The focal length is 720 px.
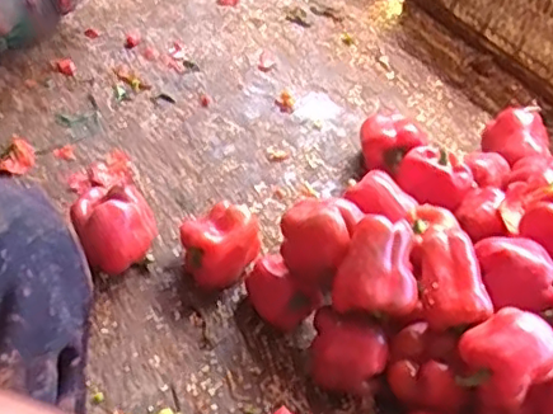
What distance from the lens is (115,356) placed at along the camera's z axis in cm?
80.0

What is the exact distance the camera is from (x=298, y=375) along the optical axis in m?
0.821

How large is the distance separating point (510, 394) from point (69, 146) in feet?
2.316

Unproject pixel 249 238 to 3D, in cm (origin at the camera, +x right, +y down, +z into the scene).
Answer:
(-3.2, 3.8, 87.3)

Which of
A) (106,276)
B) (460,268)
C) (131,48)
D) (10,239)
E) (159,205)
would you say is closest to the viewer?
(10,239)

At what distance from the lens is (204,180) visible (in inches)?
40.91

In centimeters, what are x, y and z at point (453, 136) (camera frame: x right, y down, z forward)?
(29.0, -11.6, 119.3)

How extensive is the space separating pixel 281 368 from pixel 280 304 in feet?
0.242

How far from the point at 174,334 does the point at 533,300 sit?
39.8 centimetres

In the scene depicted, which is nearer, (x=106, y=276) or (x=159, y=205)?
(x=106, y=276)

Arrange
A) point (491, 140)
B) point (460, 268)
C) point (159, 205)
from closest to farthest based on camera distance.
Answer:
point (460, 268)
point (159, 205)
point (491, 140)

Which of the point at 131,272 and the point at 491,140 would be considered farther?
the point at 491,140

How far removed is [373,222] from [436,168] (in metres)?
0.228

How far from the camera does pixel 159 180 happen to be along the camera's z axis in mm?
1030

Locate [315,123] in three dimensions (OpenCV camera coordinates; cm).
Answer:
(6.3, -13.4, 116.8)

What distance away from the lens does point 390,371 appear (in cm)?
77.3

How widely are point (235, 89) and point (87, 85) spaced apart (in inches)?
9.73

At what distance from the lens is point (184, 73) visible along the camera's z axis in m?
1.254

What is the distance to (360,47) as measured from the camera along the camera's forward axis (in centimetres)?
136.5

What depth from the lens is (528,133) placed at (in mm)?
1076

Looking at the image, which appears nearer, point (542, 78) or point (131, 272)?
point (131, 272)

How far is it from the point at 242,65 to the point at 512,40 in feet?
1.699

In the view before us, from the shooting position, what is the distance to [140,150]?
3.544 feet
